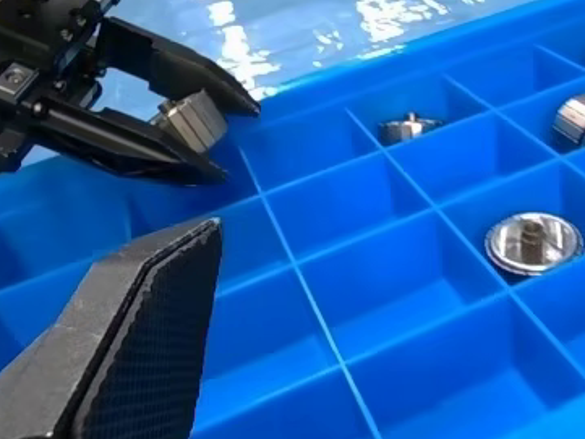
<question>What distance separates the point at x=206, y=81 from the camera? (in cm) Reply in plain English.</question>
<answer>I'd estimate 28.7 centimetres.</answer>
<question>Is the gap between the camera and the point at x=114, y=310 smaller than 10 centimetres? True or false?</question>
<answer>True</answer>
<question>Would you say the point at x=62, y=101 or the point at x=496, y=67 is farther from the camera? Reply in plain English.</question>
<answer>The point at x=496, y=67 is further away.</answer>
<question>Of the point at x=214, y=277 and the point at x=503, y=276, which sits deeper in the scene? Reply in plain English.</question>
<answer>I'd go with the point at x=503, y=276.</answer>
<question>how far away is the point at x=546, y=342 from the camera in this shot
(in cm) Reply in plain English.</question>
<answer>Around 17.7 centimetres.</answer>
